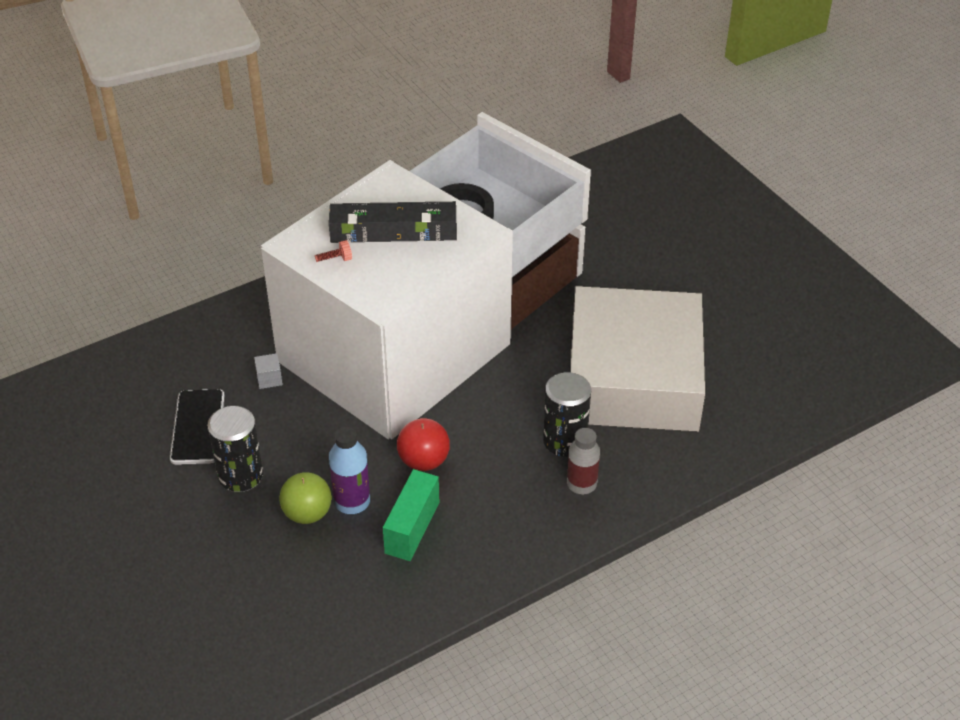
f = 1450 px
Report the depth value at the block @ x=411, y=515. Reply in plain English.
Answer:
Relative to the camera, the block @ x=411, y=515 sits at a depth of 2.02 m.
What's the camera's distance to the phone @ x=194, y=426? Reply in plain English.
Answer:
The range from the camera to the phone @ x=194, y=426 is 2.20 m.
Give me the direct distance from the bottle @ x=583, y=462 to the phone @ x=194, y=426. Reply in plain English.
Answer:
The real-world distance between the bottle @ x=583, y=462 and the phone @ x=194, y=426 is approximately 0.60 m.
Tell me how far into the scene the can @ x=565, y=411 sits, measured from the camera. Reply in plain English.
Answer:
The can @ x=565, y=411 lies at roughly 2.09 m from the camera.
